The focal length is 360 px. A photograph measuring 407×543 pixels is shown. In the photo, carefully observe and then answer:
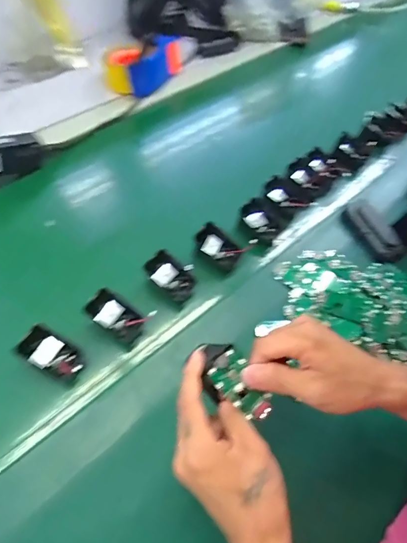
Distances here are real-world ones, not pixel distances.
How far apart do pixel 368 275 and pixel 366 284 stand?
2.2 cm

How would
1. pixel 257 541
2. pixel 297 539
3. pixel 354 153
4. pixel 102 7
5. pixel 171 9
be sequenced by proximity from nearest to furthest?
pixel 257 541 < pixel 297 539 < pixel 354 153 < pixel 171 9 < pixel 102 7

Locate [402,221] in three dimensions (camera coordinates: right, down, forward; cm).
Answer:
(30.8, -7.8, 55.5)

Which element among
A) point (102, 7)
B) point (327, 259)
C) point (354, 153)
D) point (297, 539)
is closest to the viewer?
point (297, 539)

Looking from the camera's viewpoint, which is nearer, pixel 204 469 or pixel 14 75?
pixel 204 469

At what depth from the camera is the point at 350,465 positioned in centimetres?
37.9

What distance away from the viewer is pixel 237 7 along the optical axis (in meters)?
0.83

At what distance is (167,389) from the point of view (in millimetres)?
432

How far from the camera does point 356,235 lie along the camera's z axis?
1.773 ft

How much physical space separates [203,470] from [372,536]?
0.758 feet

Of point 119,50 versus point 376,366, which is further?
point 119,50

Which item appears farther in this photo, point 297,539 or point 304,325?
point 297,539

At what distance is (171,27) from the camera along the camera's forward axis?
0.84 meters

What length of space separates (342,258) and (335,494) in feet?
0.99

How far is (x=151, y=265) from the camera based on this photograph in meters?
0.47

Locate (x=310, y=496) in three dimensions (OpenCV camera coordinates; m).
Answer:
(0.113, 0.238, 0.379)

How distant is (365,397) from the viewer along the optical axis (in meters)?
0.29

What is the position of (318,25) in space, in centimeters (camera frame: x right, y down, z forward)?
(31.3, -67.1, 96.9)

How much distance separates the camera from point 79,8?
1.42 meters

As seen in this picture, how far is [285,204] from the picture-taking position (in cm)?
56.4

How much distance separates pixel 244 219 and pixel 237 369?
281 millimetres

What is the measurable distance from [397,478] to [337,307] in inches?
7.66

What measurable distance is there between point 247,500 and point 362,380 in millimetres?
128
